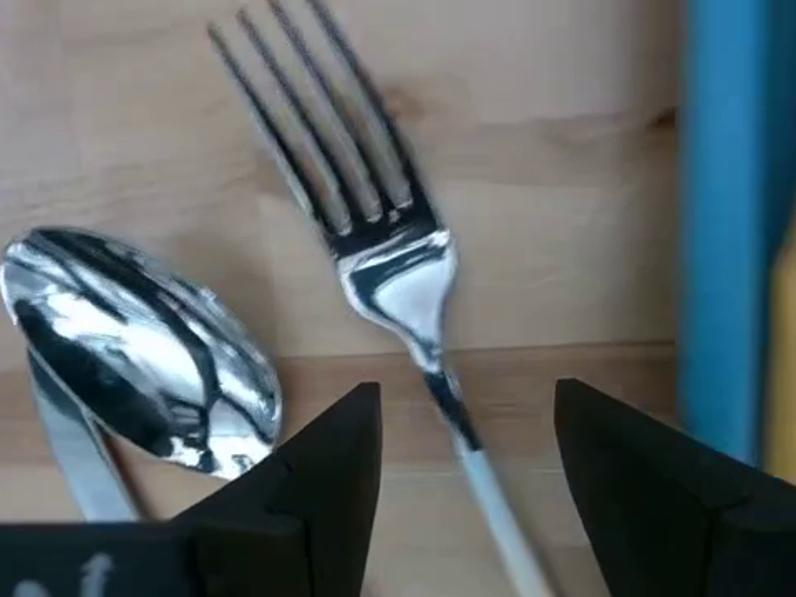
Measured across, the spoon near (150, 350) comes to 40 millimeters.
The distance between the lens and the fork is 122 millimeters.
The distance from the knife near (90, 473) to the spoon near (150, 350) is 47 millimeters.
